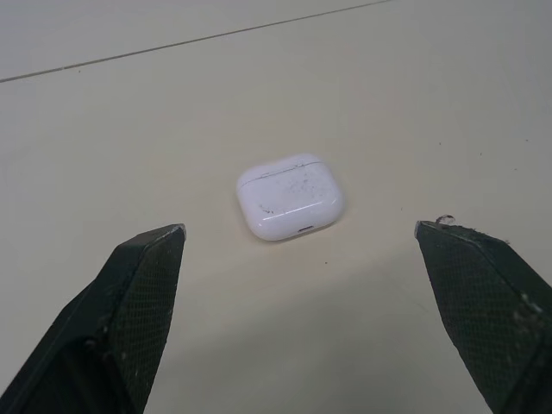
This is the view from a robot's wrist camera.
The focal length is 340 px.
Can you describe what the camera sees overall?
A small, glossy white case with some dark scuffs lies on a pale, off-white surface. Two dark gripper fingers reach in from the lower left and lower right. A thin dark line runs across the surface near the top.
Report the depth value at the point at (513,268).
approximately 66 mm
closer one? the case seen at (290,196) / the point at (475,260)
the point at (475,260)
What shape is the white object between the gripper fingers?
A rounded rectangle
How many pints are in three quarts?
6 pints
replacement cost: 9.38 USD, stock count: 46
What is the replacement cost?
9.38 USD
